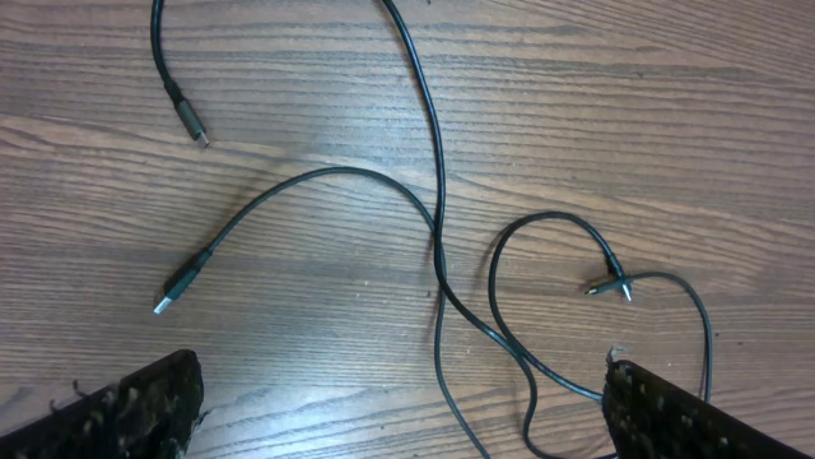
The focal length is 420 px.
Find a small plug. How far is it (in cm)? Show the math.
Location: (182, 278)
Edges: (154, 307), (210, 251)
Apparent span = sqrt((210 - 154)^2 + (307 - 251)^2) = 79 px
Physical span ≈ 5.1 cm
Depth = focal length * physical span / apparent span = 420 * 5.1 / 79 = 27.1 cm
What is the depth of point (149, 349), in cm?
26.6
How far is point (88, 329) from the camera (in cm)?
25.6
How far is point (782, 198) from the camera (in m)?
0.373
